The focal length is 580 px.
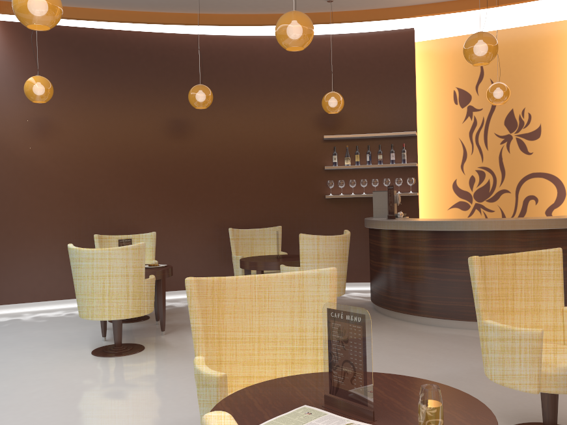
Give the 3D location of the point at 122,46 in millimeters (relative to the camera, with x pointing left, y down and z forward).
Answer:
(2252, -2316, 8073)

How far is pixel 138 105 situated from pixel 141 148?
60 cm

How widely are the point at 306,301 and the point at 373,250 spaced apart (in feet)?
13.5

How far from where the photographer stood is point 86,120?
7.92 meters

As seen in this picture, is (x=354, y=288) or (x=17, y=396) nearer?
(x=17, y=396)

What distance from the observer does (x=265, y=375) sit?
2.79 m

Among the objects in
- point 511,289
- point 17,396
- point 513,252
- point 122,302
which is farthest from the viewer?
point 513,252

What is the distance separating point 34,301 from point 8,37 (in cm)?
348

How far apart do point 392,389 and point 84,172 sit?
678 cm

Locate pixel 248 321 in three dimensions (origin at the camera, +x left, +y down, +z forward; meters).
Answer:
(0.17, 0.53, 2.79)

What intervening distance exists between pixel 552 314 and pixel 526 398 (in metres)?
0.74

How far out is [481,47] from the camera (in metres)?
4.96

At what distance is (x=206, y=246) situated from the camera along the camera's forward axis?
8.43m

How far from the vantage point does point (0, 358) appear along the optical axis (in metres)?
5.23

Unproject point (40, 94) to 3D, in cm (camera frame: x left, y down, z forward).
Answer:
(259, -126, 618)

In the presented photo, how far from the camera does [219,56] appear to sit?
8444 millimetres

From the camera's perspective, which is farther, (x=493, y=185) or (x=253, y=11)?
(x=493, y=185)

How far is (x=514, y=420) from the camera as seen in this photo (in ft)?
11.2

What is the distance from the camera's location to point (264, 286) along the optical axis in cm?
283

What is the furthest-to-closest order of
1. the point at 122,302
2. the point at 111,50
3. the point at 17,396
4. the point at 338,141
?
the point at 338,141 → the point at 111,50 → the point at 122,302 → the point at 17,396

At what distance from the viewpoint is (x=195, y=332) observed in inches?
99.9

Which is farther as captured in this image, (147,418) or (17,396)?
(17,396)

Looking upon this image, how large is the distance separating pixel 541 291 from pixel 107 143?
6.24 m
